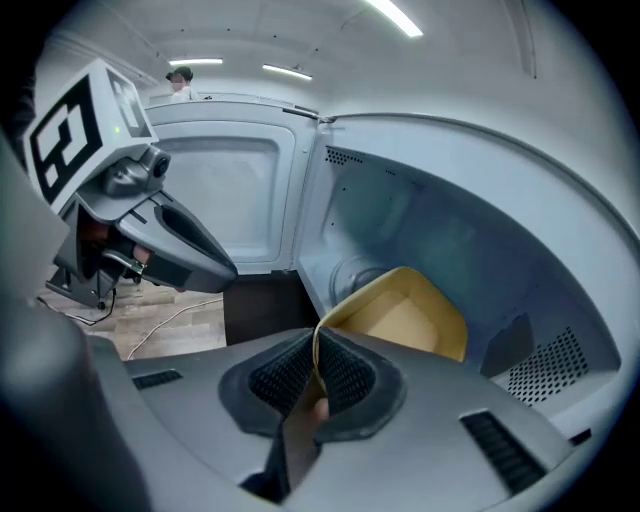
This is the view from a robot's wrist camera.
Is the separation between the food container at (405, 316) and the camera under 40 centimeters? Yes.
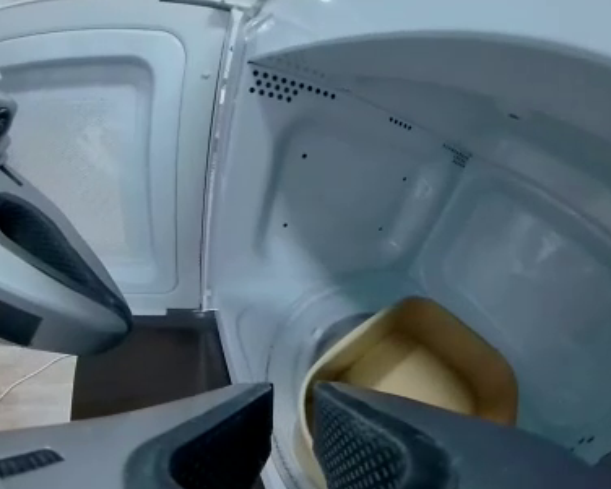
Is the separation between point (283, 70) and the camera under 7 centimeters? No.
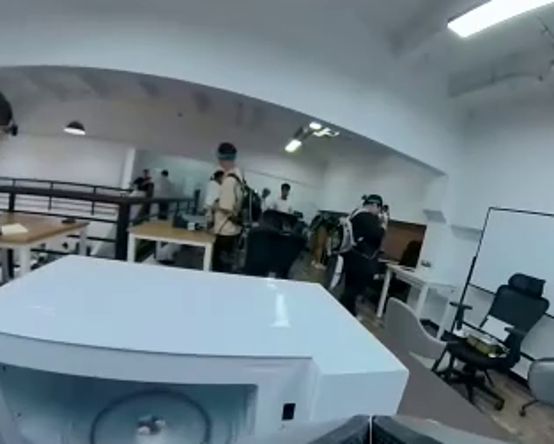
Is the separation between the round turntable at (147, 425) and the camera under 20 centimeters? No.
